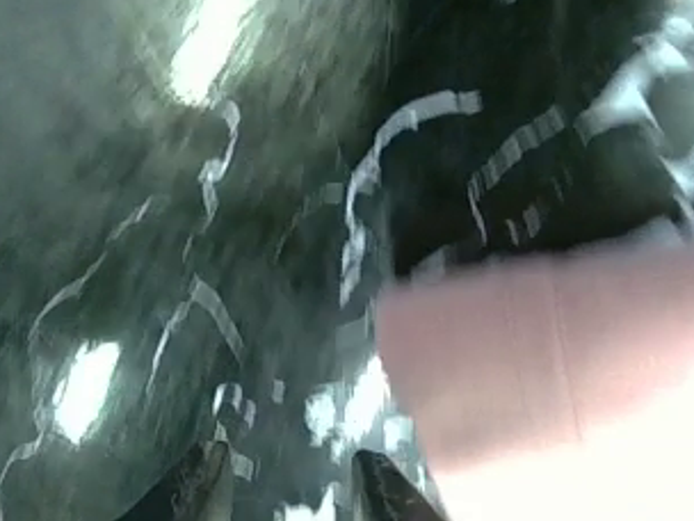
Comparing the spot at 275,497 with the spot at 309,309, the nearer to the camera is the spot at 309,309.
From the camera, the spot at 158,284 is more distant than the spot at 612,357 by 2.4 cm.
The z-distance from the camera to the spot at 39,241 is 15.1 cm.
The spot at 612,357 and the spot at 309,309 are 4.9 cm apart.
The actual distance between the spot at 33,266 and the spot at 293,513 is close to 7.4 cm.
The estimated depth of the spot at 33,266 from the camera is 15.5 cm.
